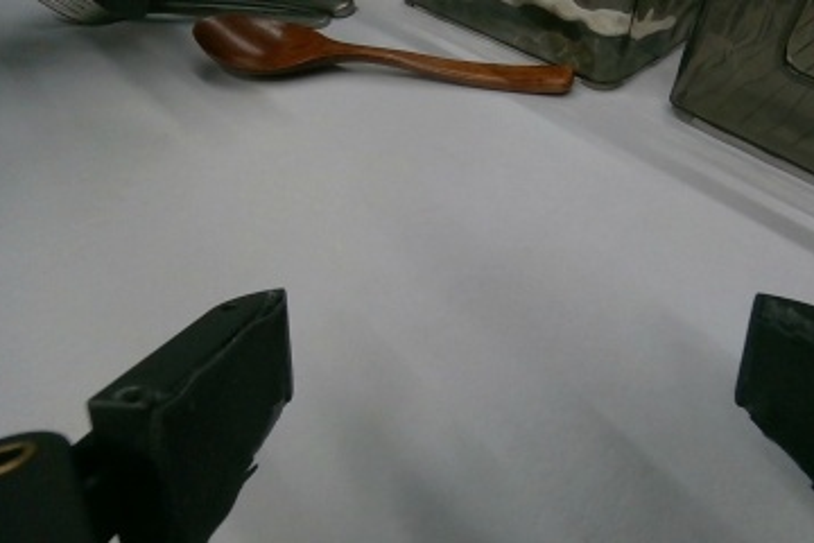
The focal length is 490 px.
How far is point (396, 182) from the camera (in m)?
0.183
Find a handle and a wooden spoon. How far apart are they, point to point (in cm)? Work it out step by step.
Handle: pixel (541, 80), depth ~ 20.9 cm
Wooden spoon: pixel (258, 46), depth ~ 22.8 cm
Difference in the image plane ~ 13.1 cm
Depth difference = 22.8 - 20.9 = 1.9 cm
Total distance = sqrt(difference in the image plane**2 + depth difference**2) = sqrt(13.1**2 + 1.9**2) = 13.2 cm
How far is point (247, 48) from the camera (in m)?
0.227
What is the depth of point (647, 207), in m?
0.167
